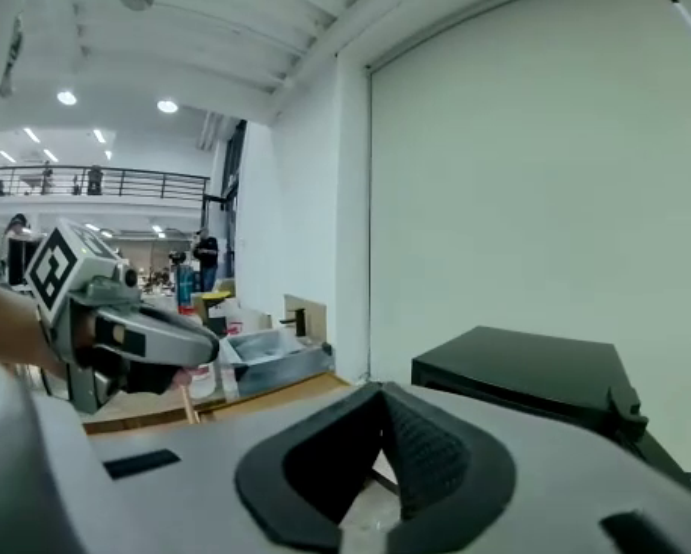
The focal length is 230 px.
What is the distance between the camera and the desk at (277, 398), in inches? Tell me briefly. 35.6 inches or so.
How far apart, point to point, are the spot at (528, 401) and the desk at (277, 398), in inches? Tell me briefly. I'd say 36.5 inches.
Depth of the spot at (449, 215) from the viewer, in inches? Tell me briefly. Close to 35.3 inches.
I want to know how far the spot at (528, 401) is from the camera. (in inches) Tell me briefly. Close to 9.3 inches.
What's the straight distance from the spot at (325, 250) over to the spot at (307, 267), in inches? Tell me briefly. They're about 8.8 inches apart.
